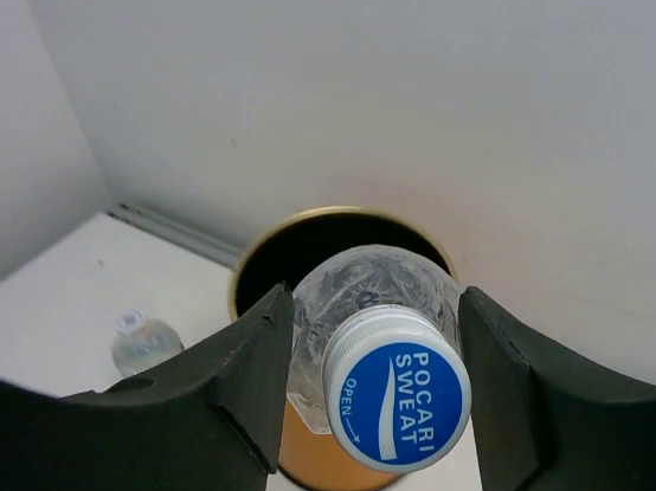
Q: distance between the white-capped bottle at pixel (377, 380) and the blue label at pixel (400, 398) (inches)?
0.3
the depth at the white-capped bottle at pixel (377, 380) (inches)?
4.2
How broad is the blue label (inches)?
1.1
